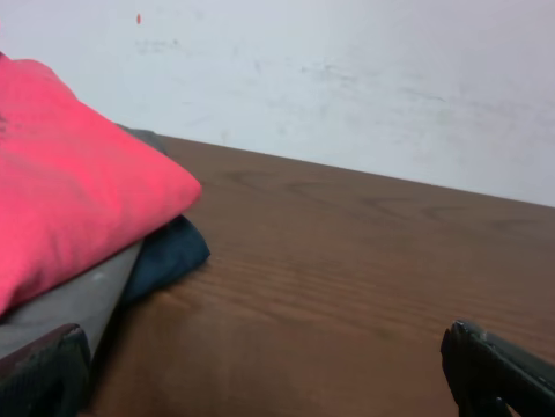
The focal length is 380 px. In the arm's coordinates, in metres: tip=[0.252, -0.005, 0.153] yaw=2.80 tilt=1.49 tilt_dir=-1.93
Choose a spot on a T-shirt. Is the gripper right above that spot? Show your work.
T-shirt: pixel (22, 174)
Going straight down, the gripper lands: below the image
Error right in the image ≈ -0.144 m
Error up in the image ≈ 0.145 m
Image right, in the arm's axes = (cos(yaw), sin(yaw)) = (cos(2.80), sin(2.80)) = (-0.942, 0.335)
Image up, in the arm's axes = (-sin(yaw), cos(yaw)) = (-0.335, -0.942)
Move = error right · image right + error up · image up = -0.144 · (-0.942, 0.335) + 0.145 · (-0.335, -0.942) = (0.087, -0.185) m
New position = tip + move = (0.252, -0.005) + (0.087, -0.185) = (0.339, -0.190) m
Length of the move = √(0.087² + (-0.185)²) = 0.204 m
Lined up (within 0.02 m)? 0.204 ≥ 0.02, so no
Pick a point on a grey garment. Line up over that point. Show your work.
Grey garment: pixel (68, 307)
Going straight down, the gripper lands: below the image
Error right in the image ≈ -0.094 m
Error up in the image ≈ 0.089 m
Image right, in the arm's axes = (cos(yaw), sin(yaw)) = (cos(2.80), sin(2.80)) = (-0.942, 0.335)
Image up, in the arm's axes = (-sin(yaw), cos(yaw)) = (-0.335, -0.942)
Move = error right · image right + error up · image up = -0.094 · (-0.942, 0.335) + 0.089 · (-0.335, -0.942) = (0.059, -0.115) m
New position = tip + move = (0.252, -0.005) + (0.059, -0.115) = (0.311, -0.120) m
Length of the move = √(0.059² + (-0.115)²) = 0.129 m
Already lined up (within 0.02 m)? 0.129 ≥ 0.02, so no
